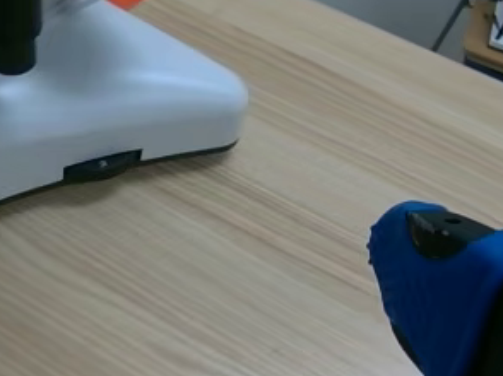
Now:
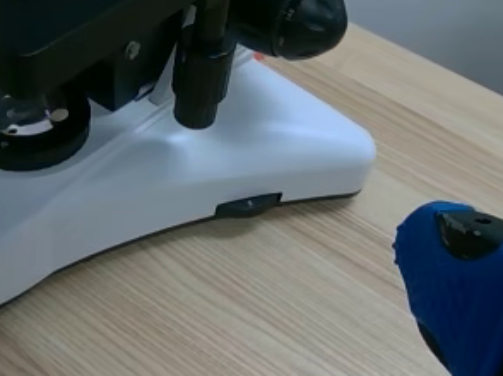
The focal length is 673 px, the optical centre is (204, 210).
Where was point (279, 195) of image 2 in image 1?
[139, 153]
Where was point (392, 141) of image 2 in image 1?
[276, 88]
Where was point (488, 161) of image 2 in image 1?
[381, 105]
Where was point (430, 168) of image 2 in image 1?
[317, 115]
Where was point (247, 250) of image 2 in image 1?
[105, 217]
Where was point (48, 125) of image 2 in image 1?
out of view
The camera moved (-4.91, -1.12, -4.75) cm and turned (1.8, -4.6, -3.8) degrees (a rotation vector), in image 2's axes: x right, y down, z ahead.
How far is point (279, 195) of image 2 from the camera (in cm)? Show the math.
Match in image 1: (139, 153)
Lens distortion: small
Without the rotation = (139, 153) rotated by (-1.8, 4.6, 3.8) degrees = (196, 172)
Parallax in x = 196 - 279 = -83 px
Pixels from centre = 196 - 204 = -8 px
Depth = (focal length * move right - pixels from centre * move ahead) / parallax = (673 * (-4.91) - (-8) * (-4.75)) / (-83) = (-3304.43 - 38) / (-83) = -3342.43 / (-83) = 40.3 cm
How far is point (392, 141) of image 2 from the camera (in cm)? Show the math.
Match in image 1: (276, 88)
Lens distortion: small
Without the rotation = (276, 88) rotated by (-1.8, 4.6, 3.8) degrees = (338, 115)
Parallax in x = 338 - 392 = -54 px
Pixels from centre = 338 - 204 = 134 px
Depth = (focal length * move right - pixels from centre * move ahead) / parallax = (673 * (-4.91) - 134 * (-4.75)) / (-54) = (-3304.43 - (-636.5)) / (-54) = -2667.93 / (-54) = 49.4 cm
